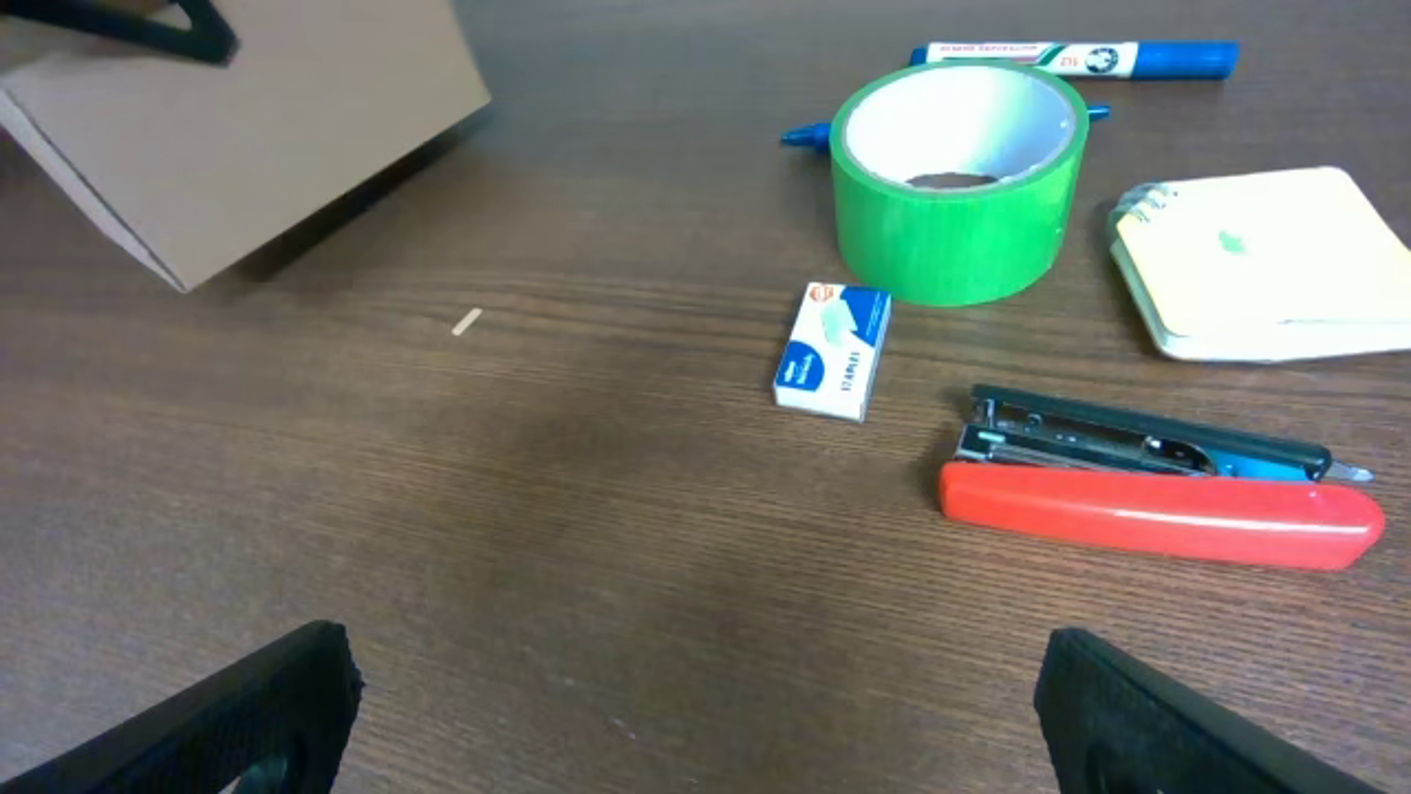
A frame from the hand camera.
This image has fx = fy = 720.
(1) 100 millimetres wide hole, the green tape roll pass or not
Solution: Yes
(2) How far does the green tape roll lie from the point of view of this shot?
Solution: 252 millimetres
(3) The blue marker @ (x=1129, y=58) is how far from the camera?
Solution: 325 millimetres
